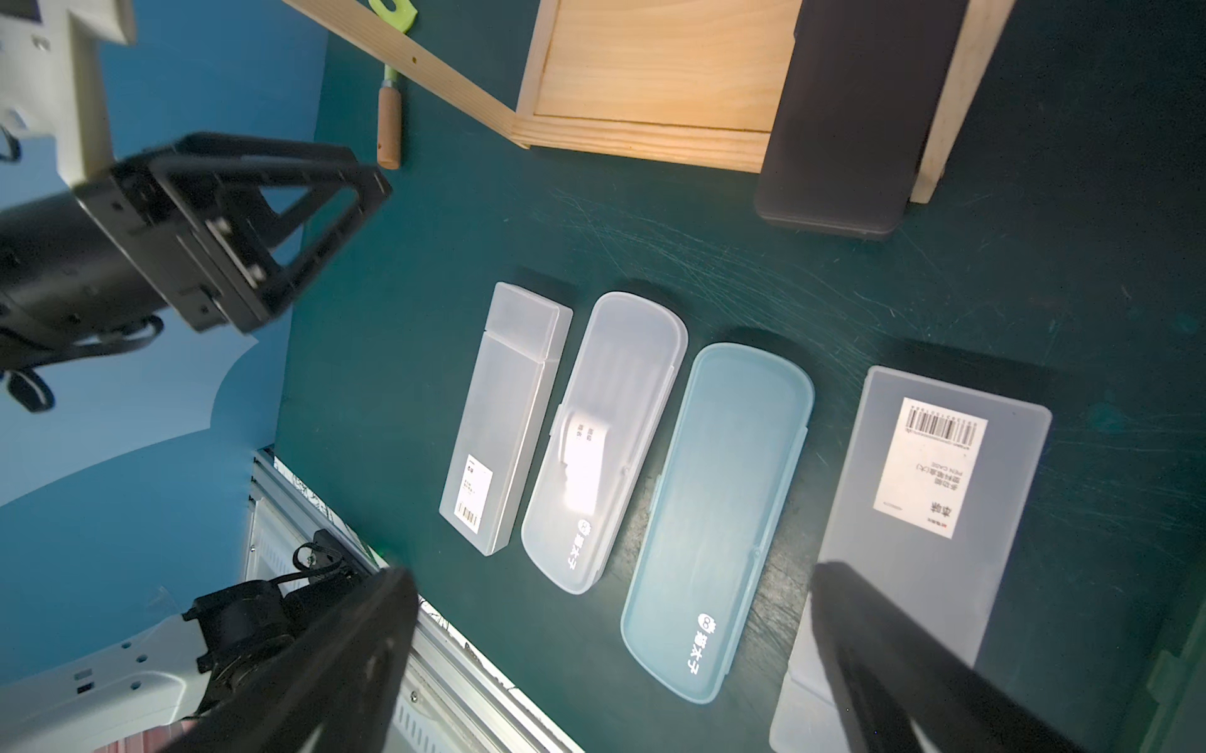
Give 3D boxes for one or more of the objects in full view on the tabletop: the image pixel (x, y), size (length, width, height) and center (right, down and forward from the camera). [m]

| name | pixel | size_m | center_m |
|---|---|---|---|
| blue plastic pencil case | [725, 479] | [0.211, 0.075, 0.020] | [0.071, 0.086, 0.281] |

